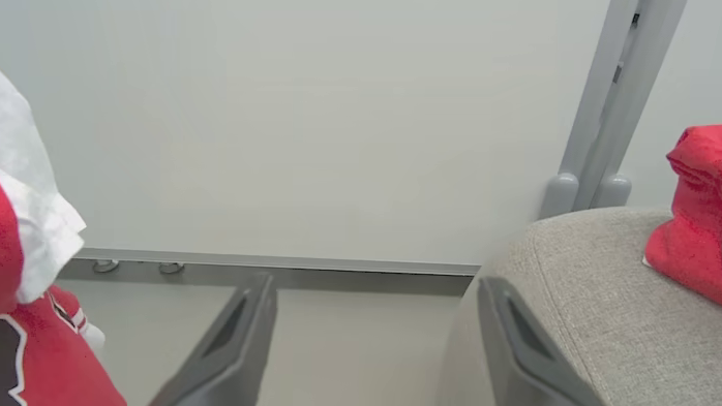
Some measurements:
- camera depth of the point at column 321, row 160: 25.8 in
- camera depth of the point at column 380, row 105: 24.4 in
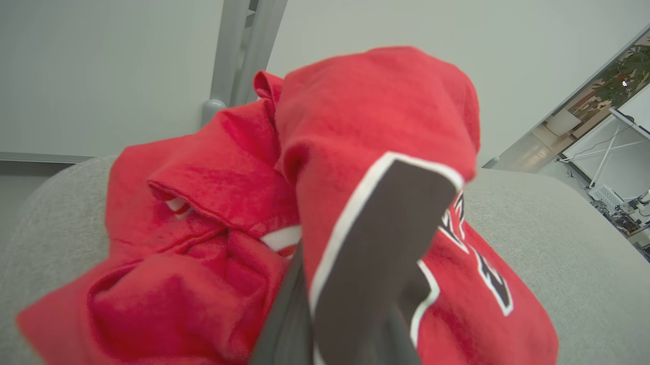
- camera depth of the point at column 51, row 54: 11.8 in
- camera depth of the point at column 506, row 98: 26.2 in
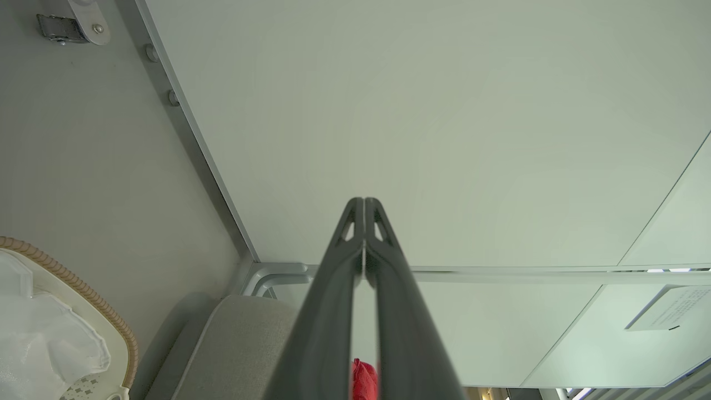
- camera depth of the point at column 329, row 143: 24.5 in
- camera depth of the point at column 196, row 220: 28.4 in
